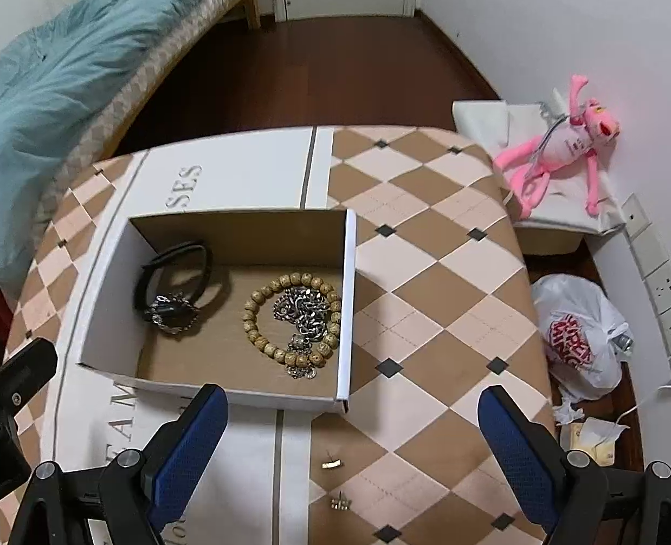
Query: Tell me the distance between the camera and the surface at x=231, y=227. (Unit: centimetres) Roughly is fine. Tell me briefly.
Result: Maybe 23 centimeters.
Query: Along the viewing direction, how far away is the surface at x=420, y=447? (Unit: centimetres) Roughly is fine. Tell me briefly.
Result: Around 20 centimeters.
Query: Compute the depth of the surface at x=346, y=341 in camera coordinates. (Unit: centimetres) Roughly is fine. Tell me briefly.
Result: About 17 centimeters from the camera.
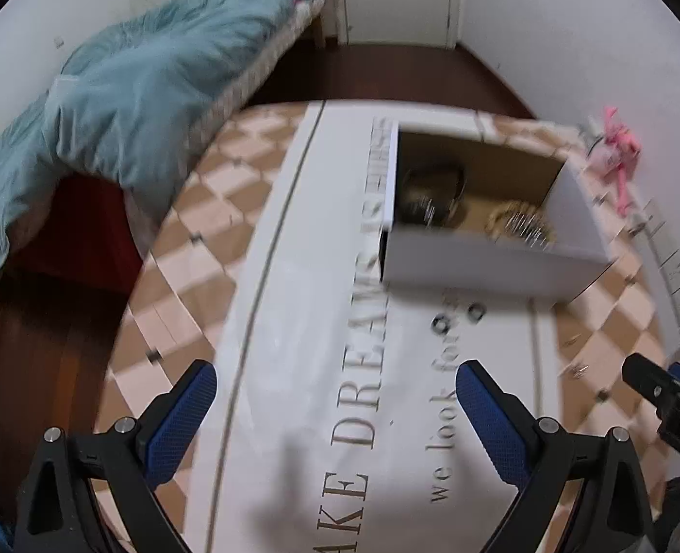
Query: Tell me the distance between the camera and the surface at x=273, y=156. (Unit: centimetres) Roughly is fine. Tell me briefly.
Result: Maybe 33 centimeters.
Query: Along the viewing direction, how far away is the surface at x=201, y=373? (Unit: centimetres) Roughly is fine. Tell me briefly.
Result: Around 9 centimeters.
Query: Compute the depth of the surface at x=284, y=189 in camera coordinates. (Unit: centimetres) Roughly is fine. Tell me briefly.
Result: About 30 centimeters from the camera.
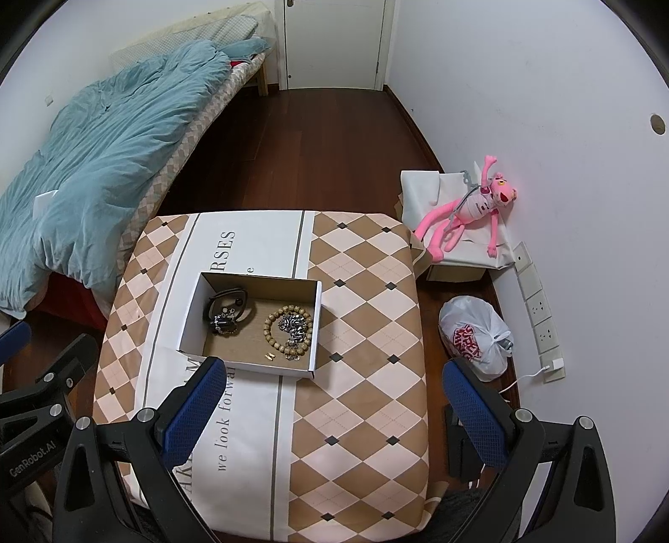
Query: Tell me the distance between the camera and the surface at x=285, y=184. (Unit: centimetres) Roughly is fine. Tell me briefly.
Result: Maybe 122 centimeters.
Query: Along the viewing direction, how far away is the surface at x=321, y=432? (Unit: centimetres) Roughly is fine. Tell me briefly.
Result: Around 30 centimeters.
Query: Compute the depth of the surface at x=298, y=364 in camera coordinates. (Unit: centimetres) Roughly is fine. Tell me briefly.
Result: About 35 centimeters from the camera.
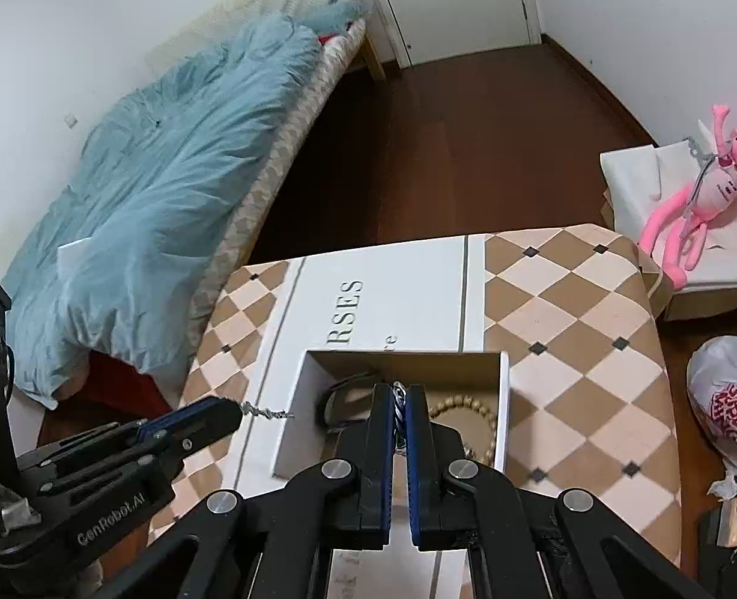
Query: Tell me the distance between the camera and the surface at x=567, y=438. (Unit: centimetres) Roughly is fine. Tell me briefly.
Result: Maybe 27 centimeters.
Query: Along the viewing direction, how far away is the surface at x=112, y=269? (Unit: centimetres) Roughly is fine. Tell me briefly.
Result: Around 47 centimeters.
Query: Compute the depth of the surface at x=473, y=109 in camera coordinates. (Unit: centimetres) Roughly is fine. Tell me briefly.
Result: About 148 centimeters from the camera.
